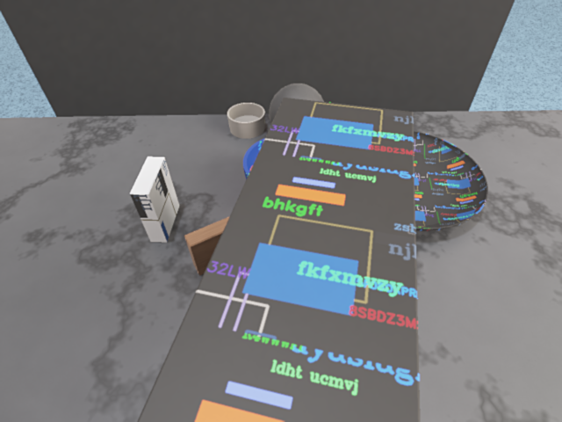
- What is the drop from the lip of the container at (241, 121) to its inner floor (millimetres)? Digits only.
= 17
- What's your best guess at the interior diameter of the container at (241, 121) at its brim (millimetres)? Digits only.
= 43
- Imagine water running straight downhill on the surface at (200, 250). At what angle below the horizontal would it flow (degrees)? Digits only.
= 90
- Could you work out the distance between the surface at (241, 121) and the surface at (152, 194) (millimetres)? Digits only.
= 200
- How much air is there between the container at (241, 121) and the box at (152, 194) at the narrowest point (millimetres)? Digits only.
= 127
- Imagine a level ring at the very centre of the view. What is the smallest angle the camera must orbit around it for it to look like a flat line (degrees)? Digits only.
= 47
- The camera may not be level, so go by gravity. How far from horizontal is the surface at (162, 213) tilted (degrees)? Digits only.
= 90
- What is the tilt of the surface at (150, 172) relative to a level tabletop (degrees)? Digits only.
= 1
